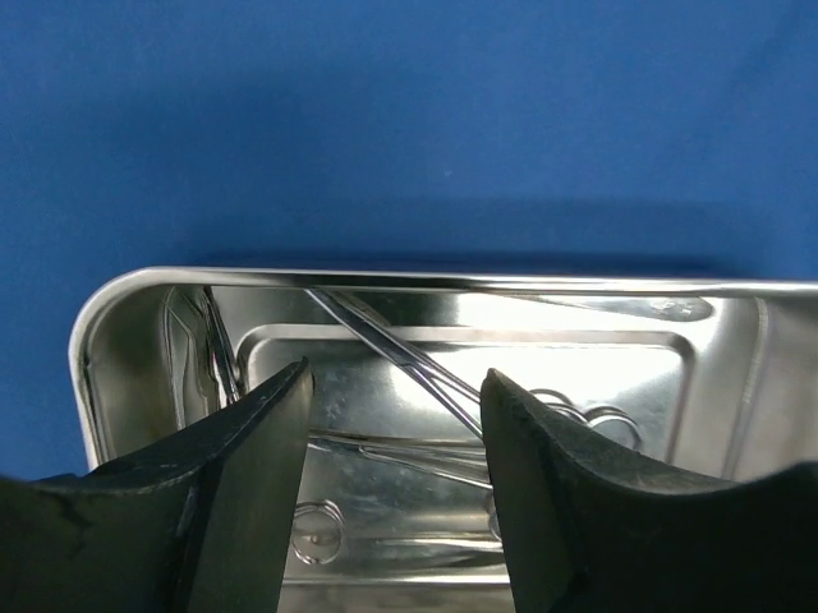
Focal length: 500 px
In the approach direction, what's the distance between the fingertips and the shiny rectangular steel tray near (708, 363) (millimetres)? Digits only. 25
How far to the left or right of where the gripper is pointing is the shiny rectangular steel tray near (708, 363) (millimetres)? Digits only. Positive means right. 119
